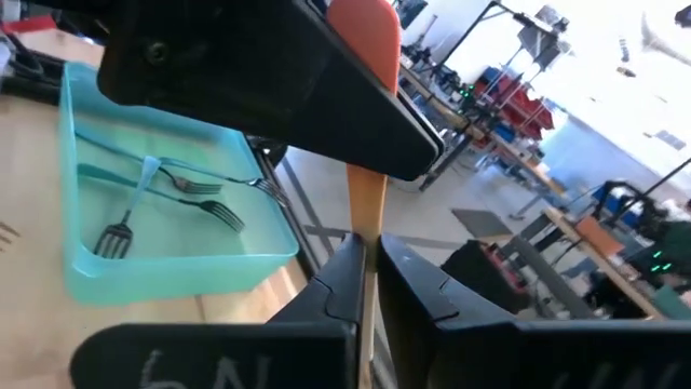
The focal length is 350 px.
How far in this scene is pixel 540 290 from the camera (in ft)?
8.37

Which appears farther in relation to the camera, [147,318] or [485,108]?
[485,108]

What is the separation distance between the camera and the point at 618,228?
7.932ft

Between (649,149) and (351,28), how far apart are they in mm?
5692

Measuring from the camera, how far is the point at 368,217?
10.2 cm

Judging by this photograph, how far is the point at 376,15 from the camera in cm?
8.5

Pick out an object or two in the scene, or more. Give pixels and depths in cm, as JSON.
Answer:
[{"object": "red-handled fork", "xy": [367, 195], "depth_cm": 10.1}]

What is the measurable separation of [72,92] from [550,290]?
2.63 m

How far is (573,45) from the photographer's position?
4556 mm

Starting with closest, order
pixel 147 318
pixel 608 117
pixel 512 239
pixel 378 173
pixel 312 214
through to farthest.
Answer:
1. pixel 378 173
2. pixel 147 318
3. pixel 312 214
4. pixel 512 239
5. pixel 608 117

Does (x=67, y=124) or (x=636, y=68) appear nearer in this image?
(x=67, y=124)

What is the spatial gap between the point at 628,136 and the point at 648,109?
1.201 feet

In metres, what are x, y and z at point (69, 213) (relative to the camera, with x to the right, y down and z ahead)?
(-0.205, 0.017, 0.261)

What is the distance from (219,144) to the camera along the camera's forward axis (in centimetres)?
48.6

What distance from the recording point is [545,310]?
2468 millimetres

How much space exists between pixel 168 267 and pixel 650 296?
2743mm

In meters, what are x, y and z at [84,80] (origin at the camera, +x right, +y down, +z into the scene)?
(-0.277, -0.118, 0.373)

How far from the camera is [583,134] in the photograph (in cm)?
482.2
